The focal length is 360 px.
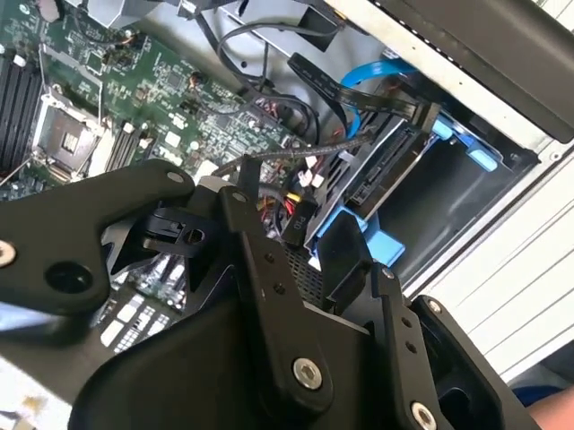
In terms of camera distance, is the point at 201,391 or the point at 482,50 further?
the point at 482,50

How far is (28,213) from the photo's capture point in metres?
0.07

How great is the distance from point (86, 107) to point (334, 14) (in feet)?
0.91

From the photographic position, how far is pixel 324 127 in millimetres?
337

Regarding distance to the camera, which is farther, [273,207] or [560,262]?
[560,262]

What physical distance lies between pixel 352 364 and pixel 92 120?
0.37 meters

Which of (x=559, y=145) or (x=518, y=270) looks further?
(x=518, y=270)

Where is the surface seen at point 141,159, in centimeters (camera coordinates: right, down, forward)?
(-14.8, -5.5, 36.2)

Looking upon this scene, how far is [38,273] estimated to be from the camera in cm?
6.1

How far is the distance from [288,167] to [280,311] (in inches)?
11.08

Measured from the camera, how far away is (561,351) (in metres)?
0.73

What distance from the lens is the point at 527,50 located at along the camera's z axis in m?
0.16

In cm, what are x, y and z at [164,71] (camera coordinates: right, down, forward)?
(-11.5, -13.5, 33.5)

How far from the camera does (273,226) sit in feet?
1.01

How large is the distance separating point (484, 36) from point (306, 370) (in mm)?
166

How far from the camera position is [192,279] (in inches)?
4.53

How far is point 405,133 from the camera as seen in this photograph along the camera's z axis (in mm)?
199

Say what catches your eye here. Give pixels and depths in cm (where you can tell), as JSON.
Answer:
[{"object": "disk", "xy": [384, 172], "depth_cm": 21.0}, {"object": "flat black cable", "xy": [359, 94]}, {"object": "black wire connector", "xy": [300, 219]}]
